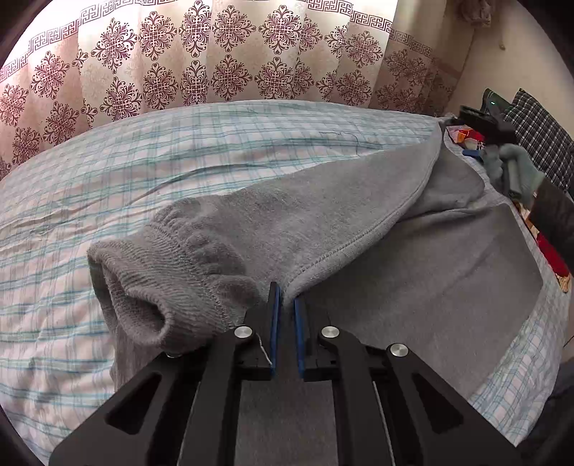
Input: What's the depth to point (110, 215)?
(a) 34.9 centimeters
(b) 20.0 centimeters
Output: (b) 20.0 centimeters
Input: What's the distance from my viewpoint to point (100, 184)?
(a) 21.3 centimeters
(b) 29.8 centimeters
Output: (a) 21.3 centimeters
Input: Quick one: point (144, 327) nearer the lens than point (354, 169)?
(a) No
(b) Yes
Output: (b) Yes
